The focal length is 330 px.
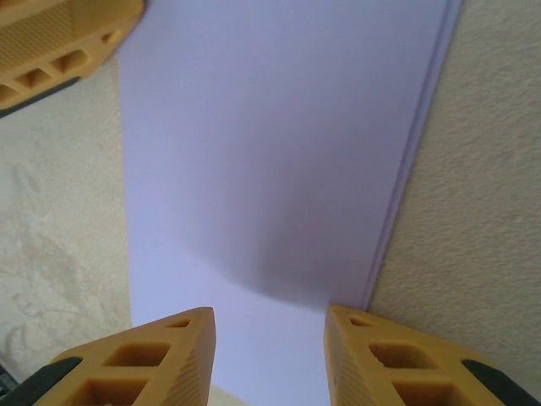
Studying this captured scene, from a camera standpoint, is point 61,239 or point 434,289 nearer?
point 434,289

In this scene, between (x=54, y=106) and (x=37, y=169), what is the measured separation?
4.5 centimetres

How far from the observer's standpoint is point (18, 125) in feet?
0.553

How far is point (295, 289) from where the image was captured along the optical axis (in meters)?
0.099

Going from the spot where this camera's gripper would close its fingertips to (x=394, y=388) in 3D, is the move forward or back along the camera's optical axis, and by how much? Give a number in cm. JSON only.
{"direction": "back", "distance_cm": 3.8}

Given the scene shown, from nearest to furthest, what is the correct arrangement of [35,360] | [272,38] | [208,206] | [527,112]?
1. [527,112]
2. [272,38]
3. [208,206]
4. [35,360]

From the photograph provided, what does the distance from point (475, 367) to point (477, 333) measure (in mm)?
17

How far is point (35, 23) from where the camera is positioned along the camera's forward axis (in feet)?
0.265

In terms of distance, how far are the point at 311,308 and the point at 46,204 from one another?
0.517 ft

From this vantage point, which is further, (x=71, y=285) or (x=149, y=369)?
(x=71, y=285)

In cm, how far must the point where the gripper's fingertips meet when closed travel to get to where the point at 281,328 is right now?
1.6

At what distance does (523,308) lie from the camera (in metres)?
0.068

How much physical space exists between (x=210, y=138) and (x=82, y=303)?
152mm

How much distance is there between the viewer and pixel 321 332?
9.8 cm

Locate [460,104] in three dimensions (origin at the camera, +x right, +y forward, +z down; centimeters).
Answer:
(3.7, 6.3, -1.8)

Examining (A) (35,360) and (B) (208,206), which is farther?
(A) (35,360)

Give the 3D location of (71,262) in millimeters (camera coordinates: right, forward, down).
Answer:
(-110, 184, 34)

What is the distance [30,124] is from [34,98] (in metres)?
0.065

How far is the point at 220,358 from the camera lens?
0.133m

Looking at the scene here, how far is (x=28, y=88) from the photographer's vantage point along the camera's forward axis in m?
0.100

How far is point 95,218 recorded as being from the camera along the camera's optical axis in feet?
0.505

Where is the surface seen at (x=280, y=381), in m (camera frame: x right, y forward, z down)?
(0.004, 0.117, 0.064)

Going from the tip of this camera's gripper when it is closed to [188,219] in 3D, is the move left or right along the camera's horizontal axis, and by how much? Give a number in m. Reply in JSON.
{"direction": "left", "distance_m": 0.029}

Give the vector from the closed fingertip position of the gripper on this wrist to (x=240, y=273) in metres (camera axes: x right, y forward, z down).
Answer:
(-0.010, 0.016, -0.010)

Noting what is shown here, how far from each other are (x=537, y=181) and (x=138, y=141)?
0.114 metres

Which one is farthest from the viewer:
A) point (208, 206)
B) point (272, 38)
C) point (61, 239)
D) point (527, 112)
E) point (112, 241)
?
point (61, 239)

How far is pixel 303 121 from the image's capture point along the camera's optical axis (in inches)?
3.23
